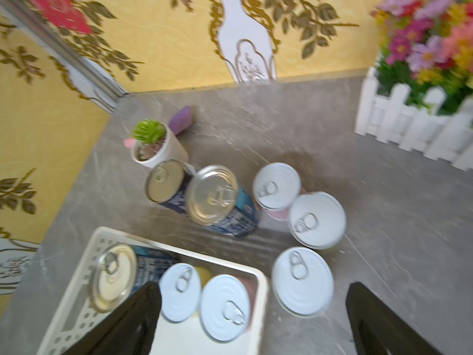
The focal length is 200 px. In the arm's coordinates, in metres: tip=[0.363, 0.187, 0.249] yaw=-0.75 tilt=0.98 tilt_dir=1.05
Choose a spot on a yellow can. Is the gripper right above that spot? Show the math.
Yellow can: at (302, 280)
Spot straight below the gripper: (296, 291)
Gap right in the image ~ 0.008 m
Gap up in the image ~ 0.010 m
Image right, in the arm's axes = (cos(yaw), sin(yaw)) = (cos(-0.75), sin(-0.75)) = (0.732, -0.682)
Image up, in the arm's axes = (-sin(yaw), cos(yaw)) = (0.682, 0.732)
Move = gap right * image right + gap up * image up = 0.008 * (0.732, -0.682) + 0.010 * (0.682, 0.732) = (0.013, 0.002) m
Goal = tip + move = (0.363, 0.187) + (0.013, 0.002) = (0.376, 0.189) m
Distance to move = sqrt(0.013**2 + 0.002**2) = 0.013 m
Lined up (within 0.02 m)? 0.013 < 0.02, so yes
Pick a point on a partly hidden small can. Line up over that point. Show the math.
Partly hidden small can: at (317, 219)
Spot straight below the gripper: (296, 291)
Gap right in the image ~ 0.037 m
Gap up in the image ~ 0.082 m
Image right, in the arm's axes = (cos(yaw), sin(yaw)) = (cos(-0.75), sin(-0.75)) = (0.732, -0.682)
Image up, in the arm's axes = (-sin(yaw), cos(yaw)) = (0.682, 0.732)
Move = gap right * image right + gap up * image up = 0.037 * (0.732, -0.682) + 0.082 * (0.682, 0.732) = (0.083, 0.035) m
Goal = tip + move = (0.363, 0.187) + (0.083, 0.035) = (0.446, 0.222) m
Distance to move = sqrt(0.083**2 + 0.035**2) = 0.090 m
Already lined up (within 0.02 m)? 0.090 >= 0.02, so no
